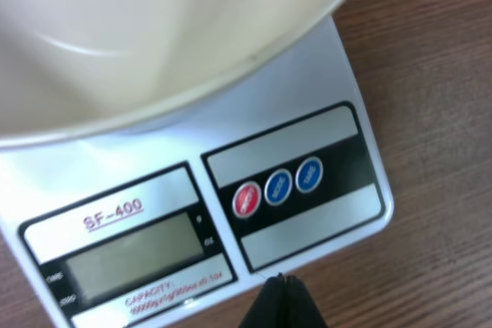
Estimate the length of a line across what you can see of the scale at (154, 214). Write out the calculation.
Actual span ≈ 15.2 cm
Edges: (18, 260), (369, 127)
Span in pixels = √((369 - 18)² + (260 - 127)²) = 375 px
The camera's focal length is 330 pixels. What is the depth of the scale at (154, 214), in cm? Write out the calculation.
Depth = focal length × actual span / span in pixels = 330 × 15.2 / 375 = 13.4 cm
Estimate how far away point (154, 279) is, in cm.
13.3
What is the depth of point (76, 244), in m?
0.126
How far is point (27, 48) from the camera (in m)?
0.106
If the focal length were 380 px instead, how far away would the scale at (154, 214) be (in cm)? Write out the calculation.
Depth = focal length × actual span / span in pixels = 380 × 15.2 / 375 = 15.4 cm
